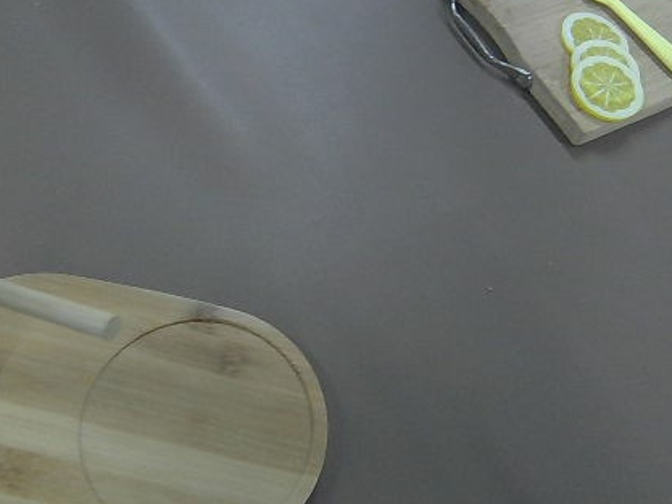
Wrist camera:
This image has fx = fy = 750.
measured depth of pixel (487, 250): 50 cm
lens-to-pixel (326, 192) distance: 49 cm
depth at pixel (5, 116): 47 cm
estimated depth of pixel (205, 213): 47 cm
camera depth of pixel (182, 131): 50 cm
